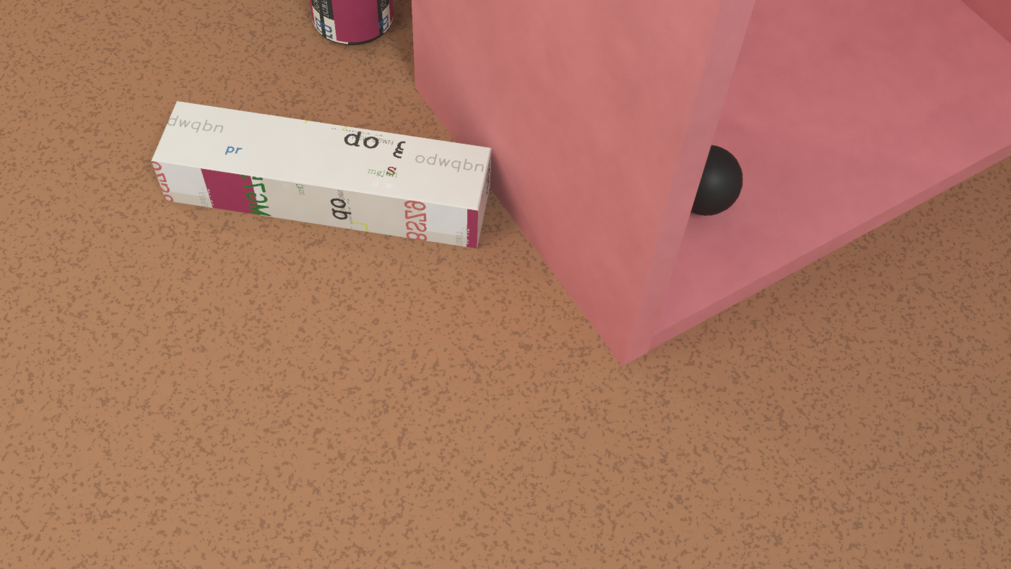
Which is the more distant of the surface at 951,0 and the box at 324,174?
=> The surface at 951,0.
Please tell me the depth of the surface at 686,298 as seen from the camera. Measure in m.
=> Around 0.598 metres.
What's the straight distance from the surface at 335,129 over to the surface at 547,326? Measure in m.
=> Around 0.165 metres.
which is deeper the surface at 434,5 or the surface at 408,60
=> The surface at 408,60.
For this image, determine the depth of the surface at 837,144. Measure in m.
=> Around 0.662 metres.
